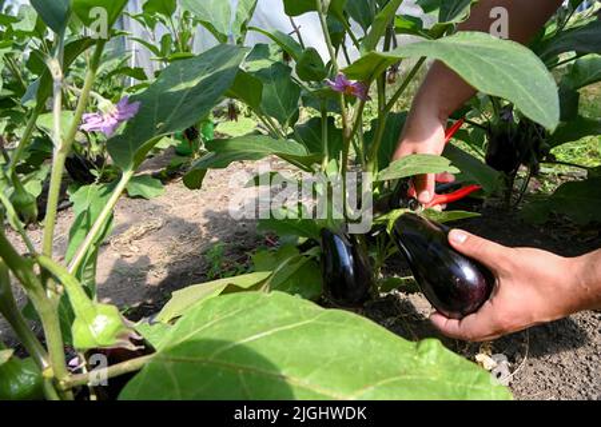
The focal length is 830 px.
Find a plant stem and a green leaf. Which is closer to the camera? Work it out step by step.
Plant stem: pixel (67, 144), depth ≈ 70.8 cm
Green leaf: pixel (278, 370), depth ≈ 58.3 cm
Depths: 58.3 < 70.8
Closer: green leaf
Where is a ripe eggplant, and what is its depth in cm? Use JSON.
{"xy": [442, 267], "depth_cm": 87.0}
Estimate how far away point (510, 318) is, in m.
0.835
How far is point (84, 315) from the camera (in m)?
0.583
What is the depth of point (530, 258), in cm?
82.0
